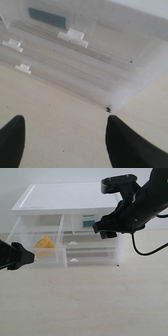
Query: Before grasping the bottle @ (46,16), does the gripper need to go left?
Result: yep
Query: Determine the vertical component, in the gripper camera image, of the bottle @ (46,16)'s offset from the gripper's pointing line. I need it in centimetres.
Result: Looks like 6.8cm up.
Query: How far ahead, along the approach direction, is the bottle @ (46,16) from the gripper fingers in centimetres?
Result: 7.8cm along the approach axis.
